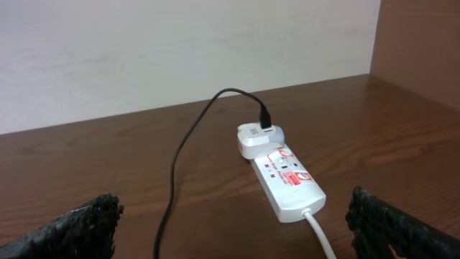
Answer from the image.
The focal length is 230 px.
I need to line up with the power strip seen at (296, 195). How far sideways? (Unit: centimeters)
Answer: Approximately 8.2 centimeters to the right.
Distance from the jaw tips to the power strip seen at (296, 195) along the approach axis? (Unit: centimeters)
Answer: The power strip seen at (296, 195): 15.1 centimeters.
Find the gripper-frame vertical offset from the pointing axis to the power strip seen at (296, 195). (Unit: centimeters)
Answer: The gripper should go 11.9 centimeters down.
